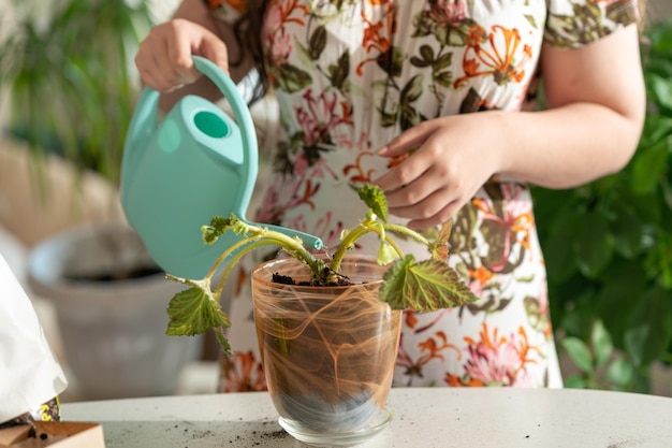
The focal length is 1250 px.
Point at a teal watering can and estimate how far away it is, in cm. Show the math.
Position in the image: (191, 174)
Edge pixels: (180, 275), (202, 58)
Apparent size = √((202 − 180)² + (275 − 58)²) = 218 px
Real size ≈ 22.0 cm
Distance = focal length × real size / apparent size = 1250 × 22.0 / 218 = 126.1 cm
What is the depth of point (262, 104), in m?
1.512
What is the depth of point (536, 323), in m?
1.383
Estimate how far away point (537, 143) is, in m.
1.285
